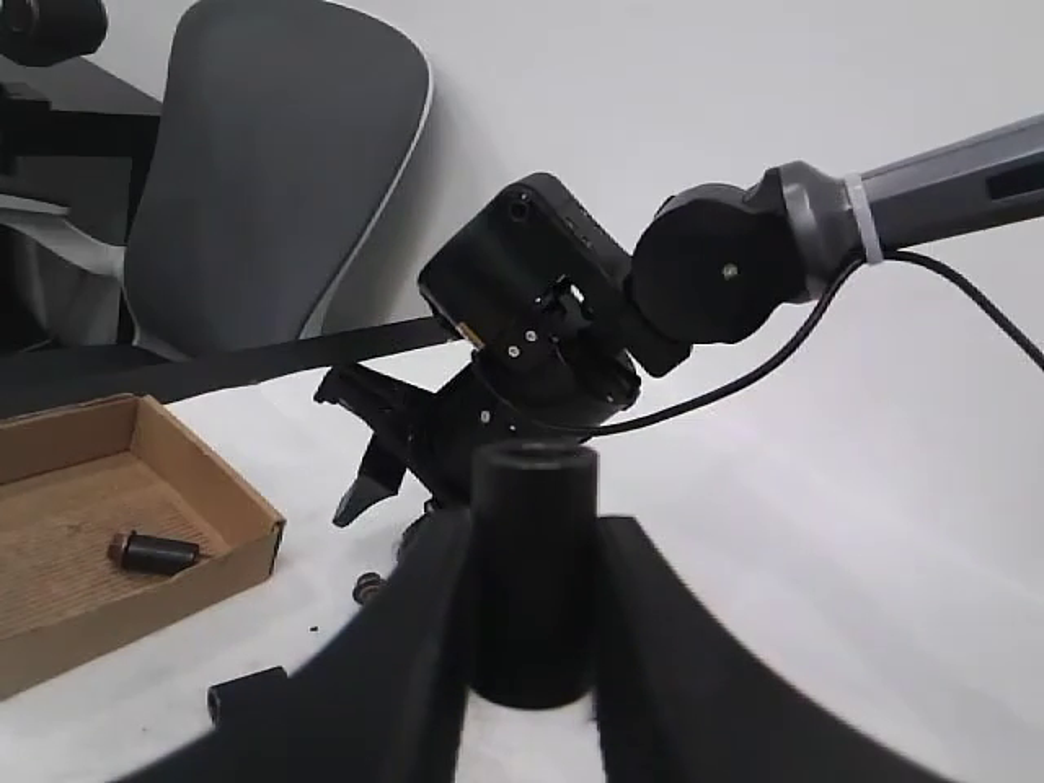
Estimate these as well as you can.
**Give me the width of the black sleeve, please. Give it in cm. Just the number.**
1.5

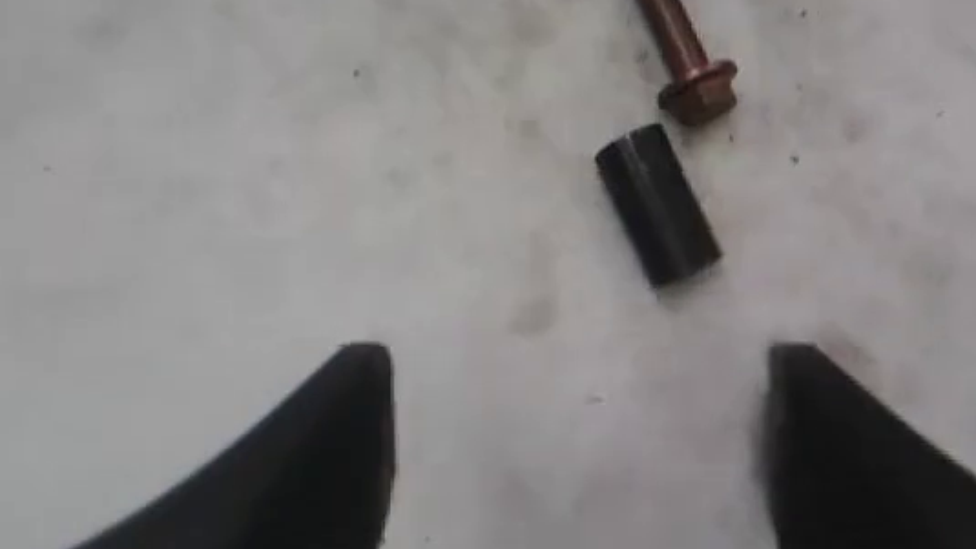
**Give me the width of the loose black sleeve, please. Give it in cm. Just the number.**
1.9

